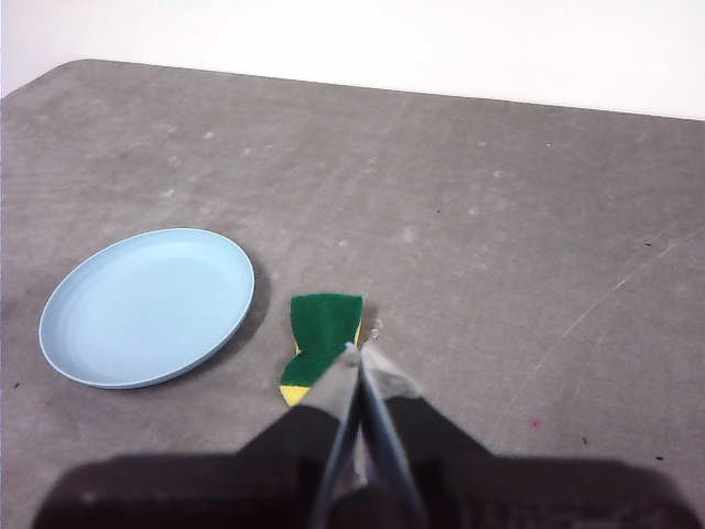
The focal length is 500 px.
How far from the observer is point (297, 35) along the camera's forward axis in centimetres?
79.9

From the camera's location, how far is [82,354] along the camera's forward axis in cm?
45.1

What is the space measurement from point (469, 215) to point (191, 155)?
1.298 ft

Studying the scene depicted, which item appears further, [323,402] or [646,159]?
[646,159]

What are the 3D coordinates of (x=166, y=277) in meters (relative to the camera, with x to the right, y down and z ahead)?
(-0.204, 0.015, 0.522)

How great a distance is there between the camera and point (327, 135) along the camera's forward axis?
2.366ft

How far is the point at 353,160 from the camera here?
2.209 feet

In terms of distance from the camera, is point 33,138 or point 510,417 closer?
point 510,417

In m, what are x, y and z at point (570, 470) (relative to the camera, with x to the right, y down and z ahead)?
(0.024, 0.023, 0.057)

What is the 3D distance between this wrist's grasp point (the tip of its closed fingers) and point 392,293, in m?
0.369

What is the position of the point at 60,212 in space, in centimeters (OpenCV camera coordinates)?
(-37.5, -6.3, 62.1)

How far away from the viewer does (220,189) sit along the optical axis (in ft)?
2.101

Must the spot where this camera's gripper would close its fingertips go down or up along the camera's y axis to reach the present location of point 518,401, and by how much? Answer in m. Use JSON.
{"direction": "down", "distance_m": 0.089}

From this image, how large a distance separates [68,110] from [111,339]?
53.0cm

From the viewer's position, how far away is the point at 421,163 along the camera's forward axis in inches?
25.96

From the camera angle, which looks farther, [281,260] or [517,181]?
[517,181]

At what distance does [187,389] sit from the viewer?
0.435 m

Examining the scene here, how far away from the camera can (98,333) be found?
47.1cm

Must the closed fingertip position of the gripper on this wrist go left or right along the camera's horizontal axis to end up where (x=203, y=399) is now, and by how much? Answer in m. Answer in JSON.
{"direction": "left", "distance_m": 0.135}

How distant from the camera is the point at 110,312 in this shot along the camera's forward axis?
48.9 centimetres

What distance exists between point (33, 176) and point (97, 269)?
0.888ft

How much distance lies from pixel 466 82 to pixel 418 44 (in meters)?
0.093

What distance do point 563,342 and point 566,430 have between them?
8.6 centimetres

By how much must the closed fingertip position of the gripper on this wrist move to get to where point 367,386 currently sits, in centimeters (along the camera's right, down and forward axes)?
(0.1, 0.1, -2.4)

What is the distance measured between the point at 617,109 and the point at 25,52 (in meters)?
1.083

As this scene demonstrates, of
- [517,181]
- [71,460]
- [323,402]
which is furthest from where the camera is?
[517,181]

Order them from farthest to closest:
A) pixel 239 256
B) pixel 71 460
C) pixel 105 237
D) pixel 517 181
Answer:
pixel 517 181, pixel 105 237, pixel 239 256, pixel 71 460
